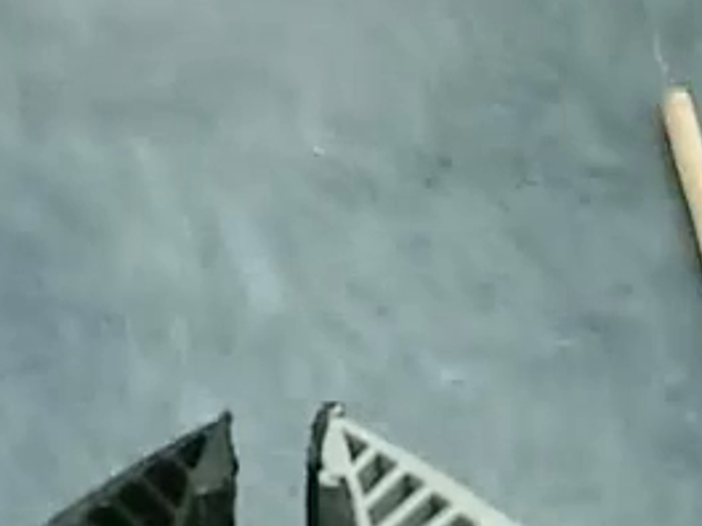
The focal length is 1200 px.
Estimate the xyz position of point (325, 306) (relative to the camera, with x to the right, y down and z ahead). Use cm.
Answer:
(-0.5, 0.8, 22.9)

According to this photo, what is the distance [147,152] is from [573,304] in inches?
3.52

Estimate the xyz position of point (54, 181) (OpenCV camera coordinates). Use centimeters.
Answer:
(-6.1, -1.7, 24.3)

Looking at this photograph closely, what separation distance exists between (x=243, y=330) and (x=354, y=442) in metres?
0.103

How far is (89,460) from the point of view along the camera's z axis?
0.745 feet

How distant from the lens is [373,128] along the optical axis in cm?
23.8

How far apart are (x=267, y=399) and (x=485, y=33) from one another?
8.4cm

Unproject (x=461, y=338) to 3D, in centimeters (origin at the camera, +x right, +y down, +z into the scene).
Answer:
(2.1, 1.4, 22.5)

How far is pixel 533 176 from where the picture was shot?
23.1cm

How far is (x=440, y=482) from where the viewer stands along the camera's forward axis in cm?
11.9

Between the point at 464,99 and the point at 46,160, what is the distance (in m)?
0.086

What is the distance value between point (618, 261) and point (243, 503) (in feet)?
0.271

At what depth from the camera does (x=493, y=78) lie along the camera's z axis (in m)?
0.237

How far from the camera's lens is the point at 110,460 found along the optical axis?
226 millimetres

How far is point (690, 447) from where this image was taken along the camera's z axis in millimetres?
215

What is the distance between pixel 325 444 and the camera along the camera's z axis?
12.9 centimetres

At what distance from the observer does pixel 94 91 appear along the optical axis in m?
0.247

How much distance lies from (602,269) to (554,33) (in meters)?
0.049
